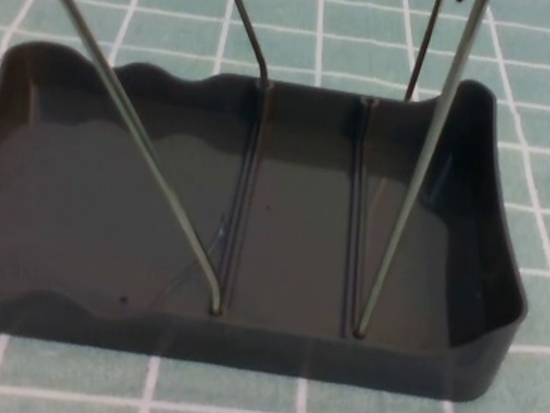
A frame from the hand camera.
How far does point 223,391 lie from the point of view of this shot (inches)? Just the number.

14.7

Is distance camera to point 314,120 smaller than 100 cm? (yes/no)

Yes

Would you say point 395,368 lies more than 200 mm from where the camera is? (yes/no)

Yes

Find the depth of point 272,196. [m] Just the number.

0.467

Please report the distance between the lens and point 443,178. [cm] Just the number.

48.6

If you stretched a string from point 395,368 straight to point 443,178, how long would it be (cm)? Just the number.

14.9

